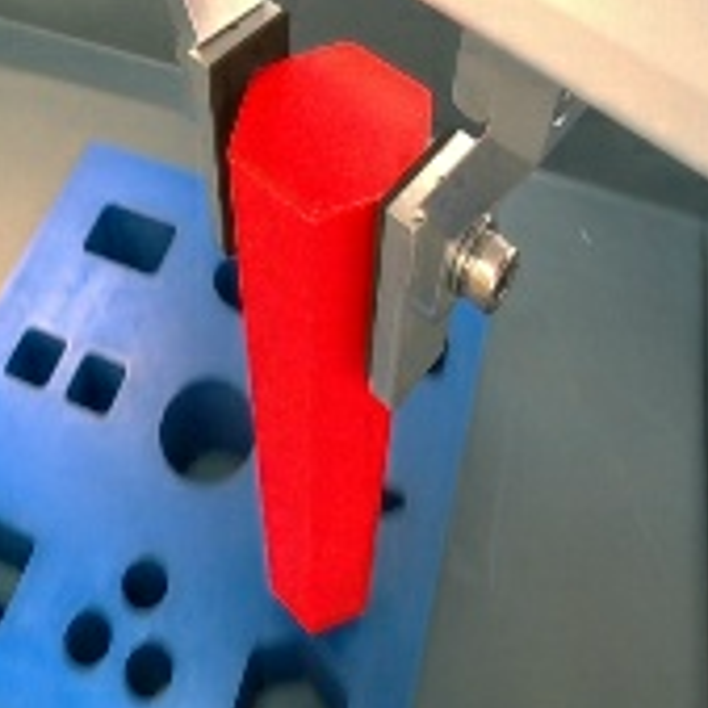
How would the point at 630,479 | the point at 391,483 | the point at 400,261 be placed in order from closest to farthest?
the point at 400,261
the point at 391,483
the point at 630,479

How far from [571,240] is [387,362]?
0.330 meters

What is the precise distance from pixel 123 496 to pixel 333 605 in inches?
4.14

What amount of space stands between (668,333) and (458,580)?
180 mm

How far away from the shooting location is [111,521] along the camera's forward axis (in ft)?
0.853

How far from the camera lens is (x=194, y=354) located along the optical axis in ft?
0.994

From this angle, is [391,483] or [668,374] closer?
[391,483]

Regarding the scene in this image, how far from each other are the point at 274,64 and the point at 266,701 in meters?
0.216

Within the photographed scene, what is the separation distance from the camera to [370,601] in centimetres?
25.7

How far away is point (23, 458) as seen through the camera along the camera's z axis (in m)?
0.269

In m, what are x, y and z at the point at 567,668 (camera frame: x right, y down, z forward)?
(0.098, 0.109, 0.303)

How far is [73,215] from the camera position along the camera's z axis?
1.102 ft

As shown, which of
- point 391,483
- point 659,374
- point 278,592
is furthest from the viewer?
point 659,374

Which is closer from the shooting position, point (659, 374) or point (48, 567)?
point (48, 567)

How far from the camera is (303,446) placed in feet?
0.500

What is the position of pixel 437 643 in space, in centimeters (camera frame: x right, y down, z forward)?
(3.9, 10.1, 30.2)

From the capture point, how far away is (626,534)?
1.111 feet

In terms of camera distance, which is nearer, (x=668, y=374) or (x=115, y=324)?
(x=115, y=324)

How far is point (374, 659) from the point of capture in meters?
0.247

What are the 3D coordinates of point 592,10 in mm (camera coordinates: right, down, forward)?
(25, -28, 75)

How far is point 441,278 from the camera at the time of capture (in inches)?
4.65

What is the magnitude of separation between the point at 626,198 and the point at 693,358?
0.316ft

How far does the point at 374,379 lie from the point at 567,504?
0.784ft
